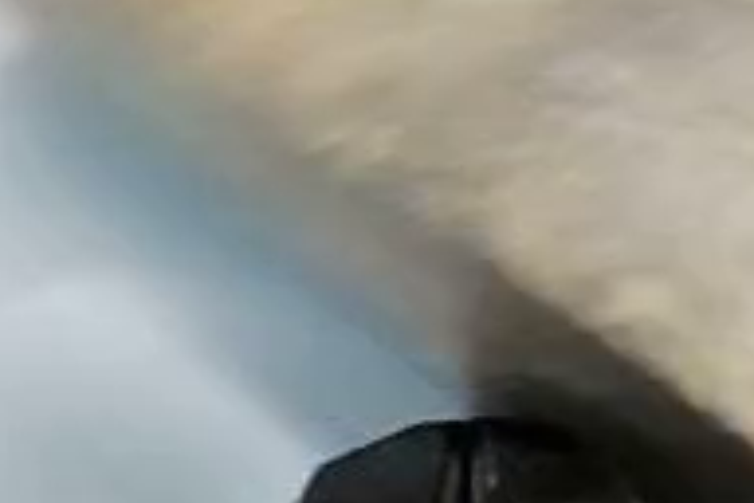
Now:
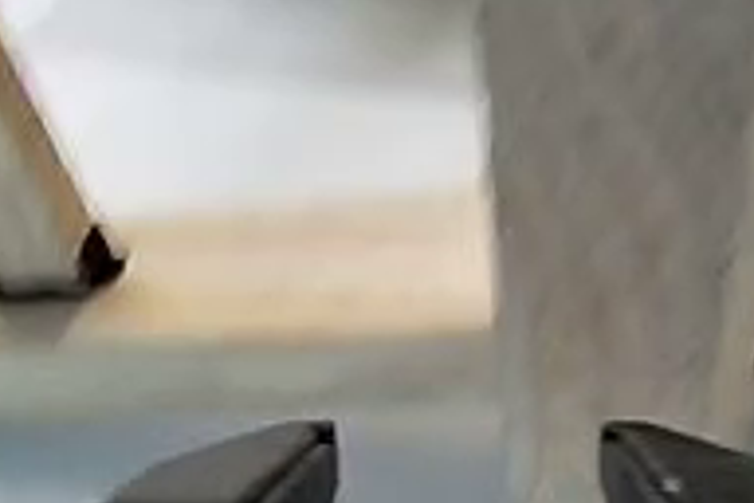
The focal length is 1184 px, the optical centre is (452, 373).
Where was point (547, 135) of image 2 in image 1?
moved
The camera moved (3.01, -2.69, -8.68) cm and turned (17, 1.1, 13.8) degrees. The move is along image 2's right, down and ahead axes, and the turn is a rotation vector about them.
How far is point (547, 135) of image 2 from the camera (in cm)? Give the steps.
Same point in image 1: it moved, so can't triangulate
Depth by eye ≈ 11.0 cm
